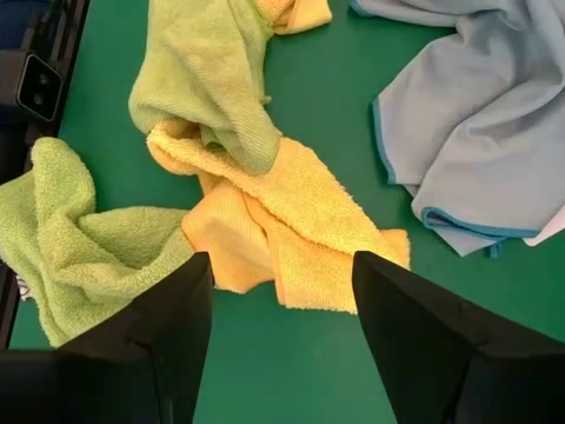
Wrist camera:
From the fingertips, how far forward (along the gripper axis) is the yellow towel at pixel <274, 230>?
The yellow towel at pixel <274, 230>: 15.5 cm.
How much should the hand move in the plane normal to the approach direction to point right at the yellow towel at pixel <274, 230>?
You'd move 0.9 cm to the right and 5.2 cm down.
